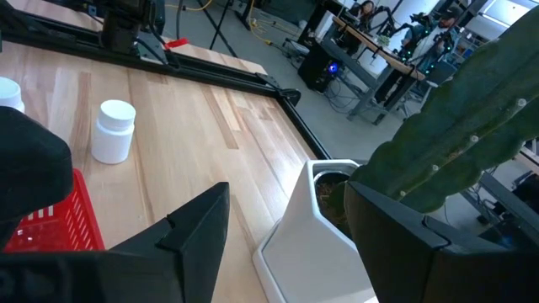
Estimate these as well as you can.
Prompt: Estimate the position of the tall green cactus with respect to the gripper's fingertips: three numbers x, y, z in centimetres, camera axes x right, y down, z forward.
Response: (12.9, -3.5, 7.4)

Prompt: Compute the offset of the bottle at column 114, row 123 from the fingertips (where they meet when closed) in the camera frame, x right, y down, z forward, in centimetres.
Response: (-17.8, -4.7, 18.9)

